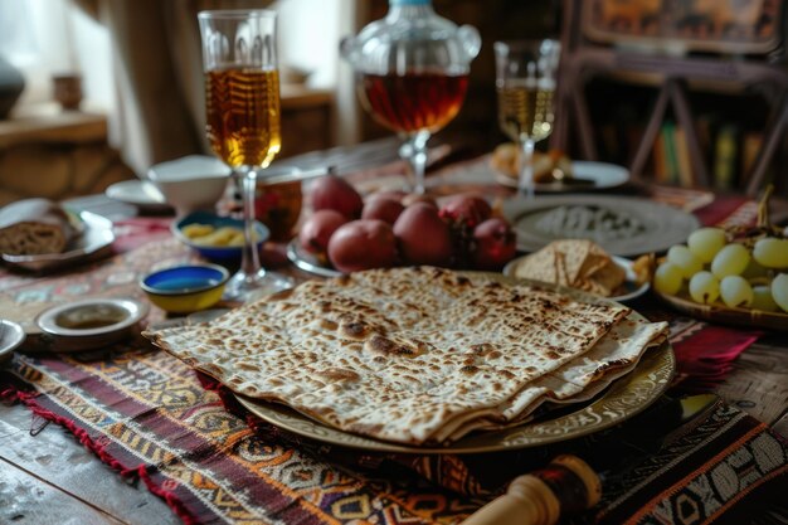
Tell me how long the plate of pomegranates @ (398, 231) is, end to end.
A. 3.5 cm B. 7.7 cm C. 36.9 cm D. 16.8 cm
D. 16.8 cm
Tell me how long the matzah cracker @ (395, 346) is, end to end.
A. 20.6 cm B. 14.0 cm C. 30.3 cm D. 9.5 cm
C. 30.3 cm
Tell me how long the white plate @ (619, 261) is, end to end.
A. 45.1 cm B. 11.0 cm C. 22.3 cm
B. 11.0 cm
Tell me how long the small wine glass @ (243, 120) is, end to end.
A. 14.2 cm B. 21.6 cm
B. 21.6 cm
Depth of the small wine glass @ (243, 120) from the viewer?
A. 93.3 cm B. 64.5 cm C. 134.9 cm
A. 93.3 cm
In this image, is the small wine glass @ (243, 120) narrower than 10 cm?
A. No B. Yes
B. Yes
